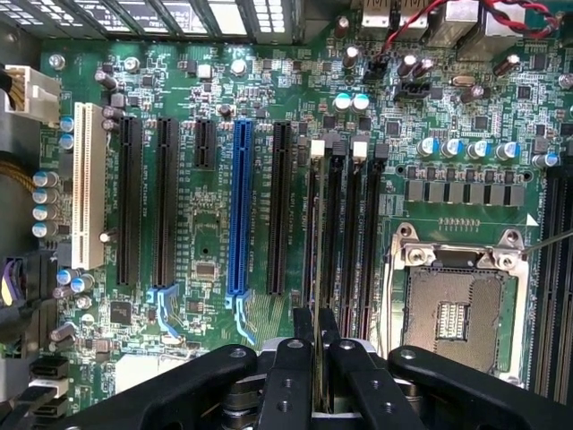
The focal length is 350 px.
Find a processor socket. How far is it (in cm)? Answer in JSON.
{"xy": [456, 313], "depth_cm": 18.7}
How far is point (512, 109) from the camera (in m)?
0.182
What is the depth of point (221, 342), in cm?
19.6
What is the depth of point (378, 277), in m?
0.189
